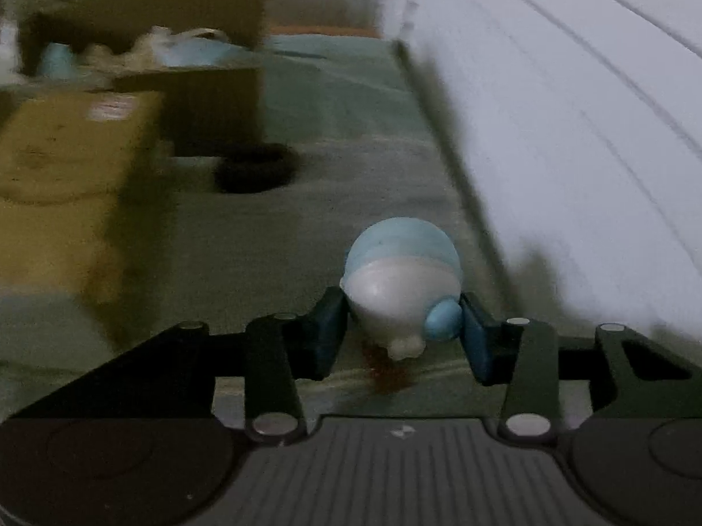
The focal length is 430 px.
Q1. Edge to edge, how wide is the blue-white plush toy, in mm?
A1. About 39 mm.

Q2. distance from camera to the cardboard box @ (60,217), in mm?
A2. About 119 mm.

